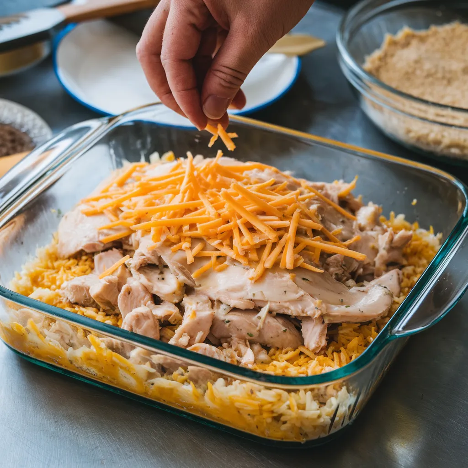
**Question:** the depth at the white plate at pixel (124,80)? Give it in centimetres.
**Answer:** 76.2

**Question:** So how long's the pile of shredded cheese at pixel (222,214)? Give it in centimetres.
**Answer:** 15.6

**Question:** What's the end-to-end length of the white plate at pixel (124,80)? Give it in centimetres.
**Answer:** 20.4

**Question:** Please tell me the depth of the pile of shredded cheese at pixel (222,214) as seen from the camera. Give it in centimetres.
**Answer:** 49.6

